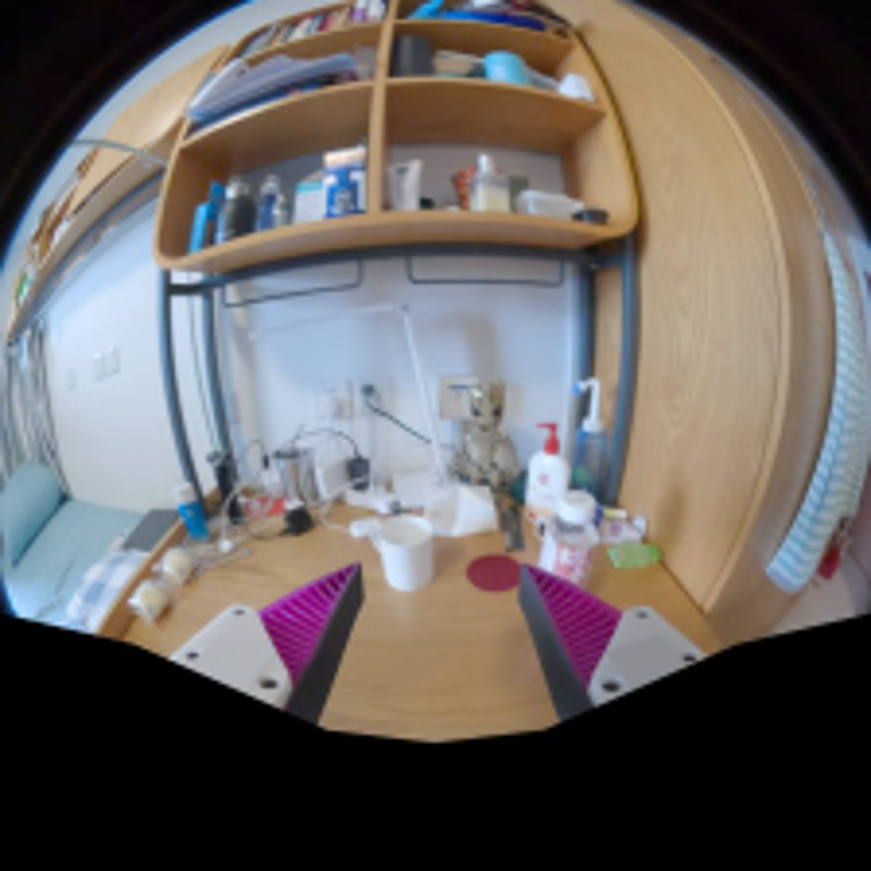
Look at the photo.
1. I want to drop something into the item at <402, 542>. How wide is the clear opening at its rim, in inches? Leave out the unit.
3
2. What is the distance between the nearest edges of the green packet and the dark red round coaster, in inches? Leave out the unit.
6
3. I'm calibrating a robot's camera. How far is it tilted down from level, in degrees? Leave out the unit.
21
